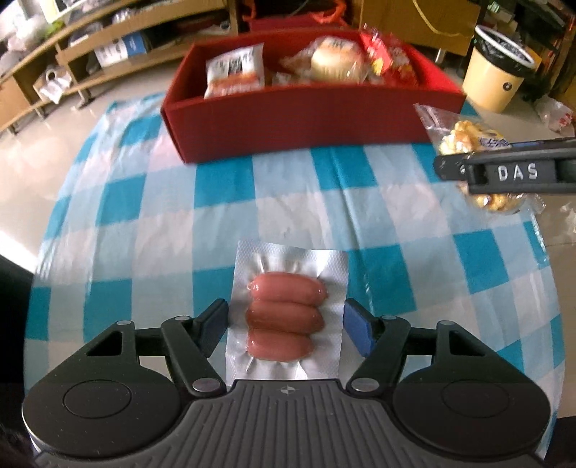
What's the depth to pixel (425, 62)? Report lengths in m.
0.232 m
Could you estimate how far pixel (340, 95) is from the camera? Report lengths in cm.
19.6 cm
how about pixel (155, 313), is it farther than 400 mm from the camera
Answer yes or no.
No
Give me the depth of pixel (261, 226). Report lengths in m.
0.213 m
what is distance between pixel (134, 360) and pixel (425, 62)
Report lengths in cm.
36.2 cm
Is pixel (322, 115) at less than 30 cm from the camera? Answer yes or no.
Yes
